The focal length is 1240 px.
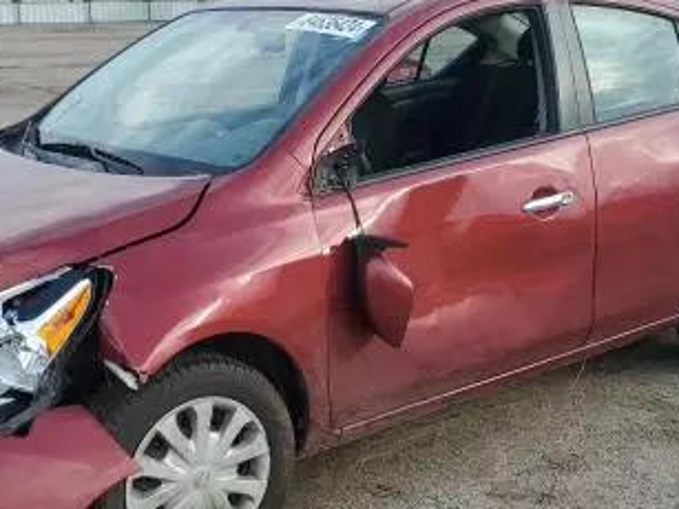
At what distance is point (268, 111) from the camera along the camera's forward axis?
3961mm

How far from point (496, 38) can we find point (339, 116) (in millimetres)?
971

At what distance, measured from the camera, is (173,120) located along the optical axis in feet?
13.8

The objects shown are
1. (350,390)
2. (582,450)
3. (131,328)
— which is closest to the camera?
(131,328)

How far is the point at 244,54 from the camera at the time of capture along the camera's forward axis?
4386 mm

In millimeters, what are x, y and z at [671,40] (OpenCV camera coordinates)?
(1336, -857, 5051)

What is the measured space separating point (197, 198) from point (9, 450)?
0.93 m

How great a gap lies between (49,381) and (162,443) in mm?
378

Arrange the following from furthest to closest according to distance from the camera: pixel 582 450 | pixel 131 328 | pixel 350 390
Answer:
1. pixel 582 450
2. pixel 350 390
3. pixel 131 328

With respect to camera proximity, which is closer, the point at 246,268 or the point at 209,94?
the point at 246,268

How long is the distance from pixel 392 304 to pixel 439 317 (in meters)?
0.33

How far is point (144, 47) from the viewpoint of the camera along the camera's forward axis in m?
4.91

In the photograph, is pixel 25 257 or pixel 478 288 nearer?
pixel 25 257

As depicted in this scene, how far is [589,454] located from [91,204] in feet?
6.85

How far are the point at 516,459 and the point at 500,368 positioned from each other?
387 mm

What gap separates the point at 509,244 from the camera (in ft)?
13.7

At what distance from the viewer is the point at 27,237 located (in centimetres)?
333

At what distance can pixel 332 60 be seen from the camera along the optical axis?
158 inches

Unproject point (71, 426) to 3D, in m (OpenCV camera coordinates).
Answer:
(-0.68, 0.43, 3.11)

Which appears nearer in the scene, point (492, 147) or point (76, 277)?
point (76, 277)

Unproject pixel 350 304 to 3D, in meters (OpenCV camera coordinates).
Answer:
(0.03, 0.15, 3.74)

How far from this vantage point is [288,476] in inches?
144

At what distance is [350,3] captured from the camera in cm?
443
